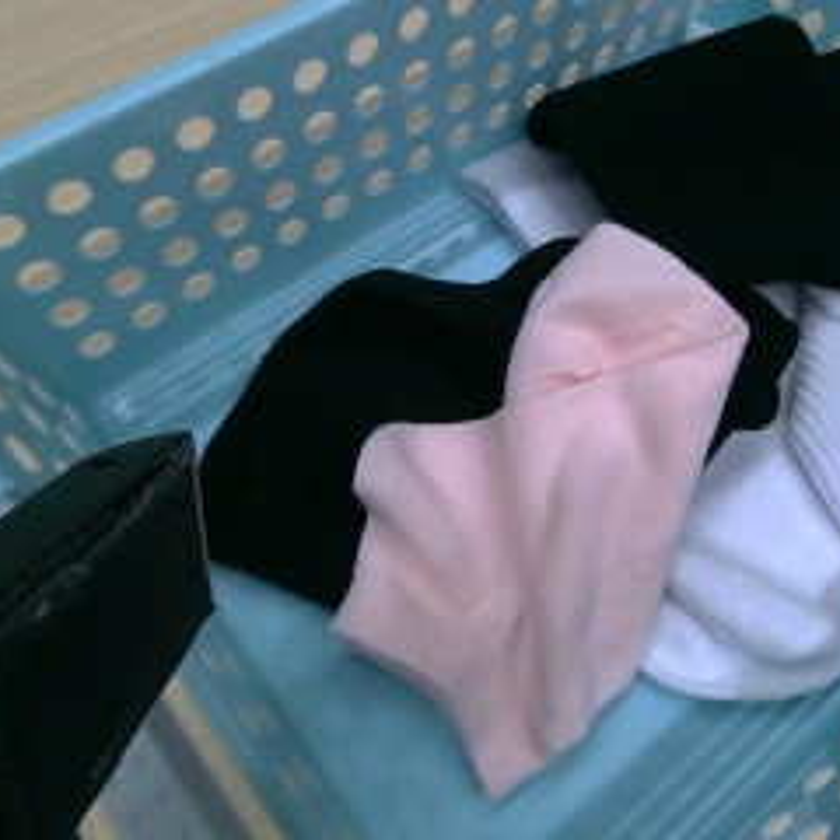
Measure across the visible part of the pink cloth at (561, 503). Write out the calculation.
Physical size ≈ 12.0 cm
Edge pixels: (391, 667), (747, 326)
Apparent size = √((747 - 391)² + (667 - 326)²) = 493 px
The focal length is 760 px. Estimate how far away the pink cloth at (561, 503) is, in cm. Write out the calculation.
Distance = focal length × physical size / apparent size = 760 × 12.0 / 493 = 18.5 cm
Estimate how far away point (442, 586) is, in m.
0.19
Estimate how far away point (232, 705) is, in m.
0.16
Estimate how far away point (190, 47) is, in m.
0.27
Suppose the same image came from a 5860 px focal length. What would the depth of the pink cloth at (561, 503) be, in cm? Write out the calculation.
Distance = focal length × physical size / apparent size = 5860 × 12.0 / 493 = 142.6 cm
